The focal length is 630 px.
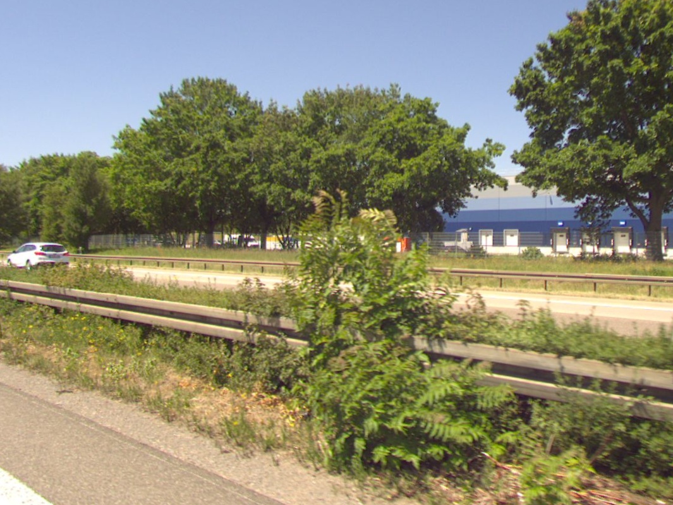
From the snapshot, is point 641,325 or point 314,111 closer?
point 641,325

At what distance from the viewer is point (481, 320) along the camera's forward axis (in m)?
13.0

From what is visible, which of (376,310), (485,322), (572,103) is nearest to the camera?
(485,322)

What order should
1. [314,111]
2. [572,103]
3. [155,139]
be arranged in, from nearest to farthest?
[572,103] < [314,111] < [155,139]

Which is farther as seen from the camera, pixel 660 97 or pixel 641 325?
pixel 660 97

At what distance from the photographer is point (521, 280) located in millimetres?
27836

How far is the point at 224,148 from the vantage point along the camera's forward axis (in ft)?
194

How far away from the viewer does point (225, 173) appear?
6043cm

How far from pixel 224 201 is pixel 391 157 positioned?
2553 centimetres

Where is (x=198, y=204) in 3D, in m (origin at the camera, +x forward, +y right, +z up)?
(62.93, -13.36, 4.58)

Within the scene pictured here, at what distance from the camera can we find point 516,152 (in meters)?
40.4

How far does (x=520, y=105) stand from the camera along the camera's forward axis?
4018cm

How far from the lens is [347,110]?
52686 mm

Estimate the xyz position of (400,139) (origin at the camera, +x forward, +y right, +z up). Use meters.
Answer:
(48.23, 5.01, 8.46)

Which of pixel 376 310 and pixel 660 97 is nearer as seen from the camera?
pixel 376 310

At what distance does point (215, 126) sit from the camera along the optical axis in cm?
6691

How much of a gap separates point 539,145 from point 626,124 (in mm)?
5436

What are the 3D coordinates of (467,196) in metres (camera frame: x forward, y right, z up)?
(51.71, 11.00, 4.55)

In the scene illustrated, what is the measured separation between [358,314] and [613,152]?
24865 mm

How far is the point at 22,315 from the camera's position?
1043 centimetres

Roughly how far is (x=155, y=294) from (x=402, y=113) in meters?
44.7

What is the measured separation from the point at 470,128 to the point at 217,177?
23.7 meters

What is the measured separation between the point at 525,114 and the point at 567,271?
14143 mm
